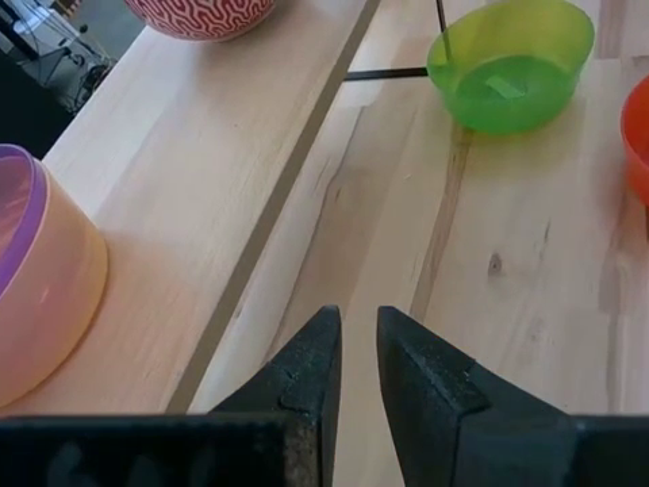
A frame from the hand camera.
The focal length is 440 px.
In three-dimensional space, how far apart are point (x=246, y=152) and point (x=162, y=299)? Answer: 3.2 inches
What's the range from the camera to point (x=162, y=299)? Answer: 7.3 inches
What's the camera depth reading for point (x=169, y=173)? Answer: 9.1 inches
Looking at this photo, what's the depth of point (x=350, y=290)? Answer: 12.8 inches
How far is point (x=350, y=290) located from point (x=169, y=173)? Answer: 6.1 inches
Could you estimate how far point (x=552, y=100) is from the camera? Answer: 12.6 inches
More than 9.6 inches between the camera and point (x=31, y=242)? Answer: Nope
how far away is point (x=246, y=152) from the camera in this shot Answer: 8.5 inches
